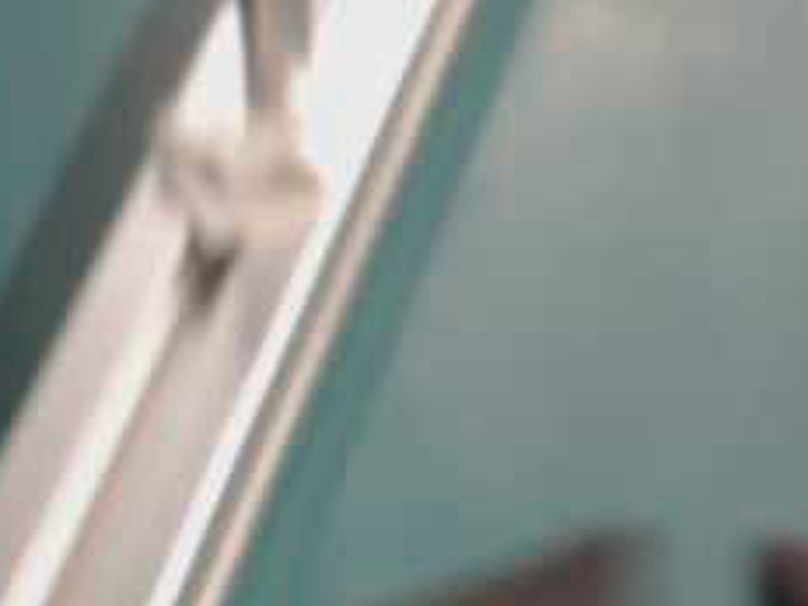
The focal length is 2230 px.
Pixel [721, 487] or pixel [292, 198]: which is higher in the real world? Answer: Pixel [292, 198] is higher.
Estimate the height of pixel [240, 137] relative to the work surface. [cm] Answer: Its height is 3 cm.
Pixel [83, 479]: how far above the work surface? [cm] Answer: It's 2 cm up.
